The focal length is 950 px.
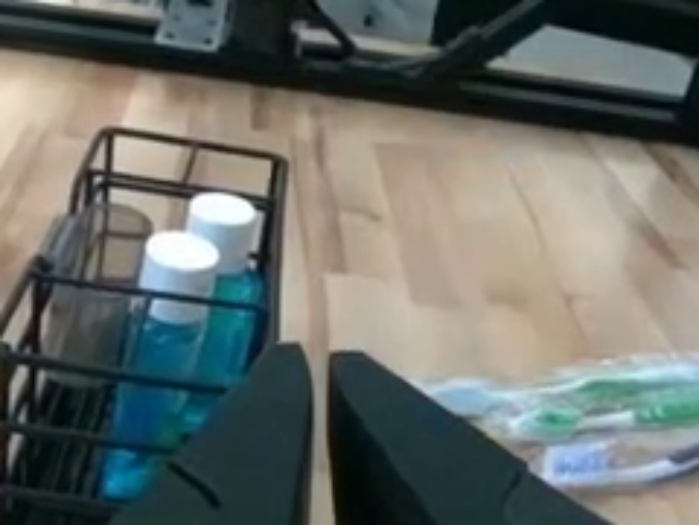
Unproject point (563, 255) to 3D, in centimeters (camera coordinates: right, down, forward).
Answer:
(12.6, -0.5, 58.4)

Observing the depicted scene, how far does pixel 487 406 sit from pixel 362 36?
18.51 inches

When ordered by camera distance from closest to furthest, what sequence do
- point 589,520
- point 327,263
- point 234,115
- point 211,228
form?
point 589,520 < point 211,228 < point 327,263 < point 234,115

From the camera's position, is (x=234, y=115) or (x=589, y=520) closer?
(x=589, y=520)

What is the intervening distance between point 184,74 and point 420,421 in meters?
0.684

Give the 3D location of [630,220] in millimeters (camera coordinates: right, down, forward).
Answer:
(182, -29, 647)

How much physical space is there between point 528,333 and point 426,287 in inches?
2.28

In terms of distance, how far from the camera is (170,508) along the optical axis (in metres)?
0.067

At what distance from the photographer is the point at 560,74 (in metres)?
0.835

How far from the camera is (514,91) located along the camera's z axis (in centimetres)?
78.8

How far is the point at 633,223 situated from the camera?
64.3 cm

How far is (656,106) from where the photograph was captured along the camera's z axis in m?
0.820

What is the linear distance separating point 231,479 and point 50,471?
0.834ft

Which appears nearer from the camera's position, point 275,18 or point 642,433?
point 642,433

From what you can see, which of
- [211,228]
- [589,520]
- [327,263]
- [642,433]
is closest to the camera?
[589,520]

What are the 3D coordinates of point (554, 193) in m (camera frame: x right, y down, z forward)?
(0.138, -0.047, 0.664)

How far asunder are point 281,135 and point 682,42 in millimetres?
483

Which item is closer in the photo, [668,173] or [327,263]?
[327,263]

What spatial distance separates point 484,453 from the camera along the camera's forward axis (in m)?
0.080

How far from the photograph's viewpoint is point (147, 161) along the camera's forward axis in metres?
0.574

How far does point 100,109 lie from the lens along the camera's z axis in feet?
2.120

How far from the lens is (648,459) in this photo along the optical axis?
41.7 centimetres

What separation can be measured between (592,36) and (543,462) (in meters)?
0.656
